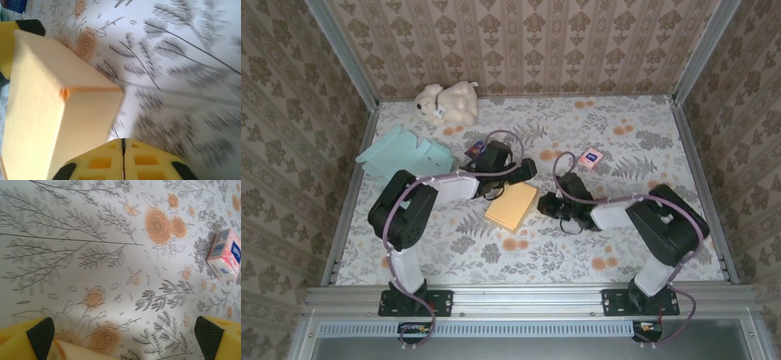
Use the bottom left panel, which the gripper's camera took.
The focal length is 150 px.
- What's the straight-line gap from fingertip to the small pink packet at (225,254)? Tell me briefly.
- The fingertips are 8.1 inches from the small pink packet at (225,254).
